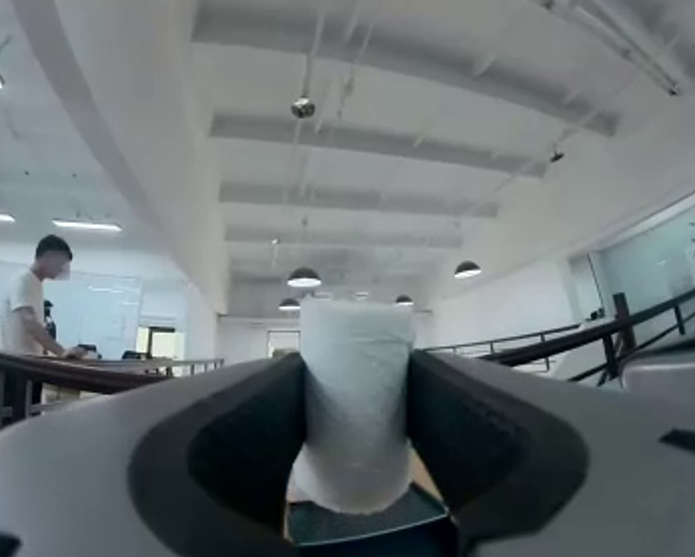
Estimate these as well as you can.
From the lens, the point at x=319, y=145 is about 11.4 feet away.
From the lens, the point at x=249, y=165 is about 13.2 feet away.
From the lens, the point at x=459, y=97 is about 9.5 feet away.
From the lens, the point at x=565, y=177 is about 13.9 feet away.
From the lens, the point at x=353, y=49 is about 7.3 feet away.
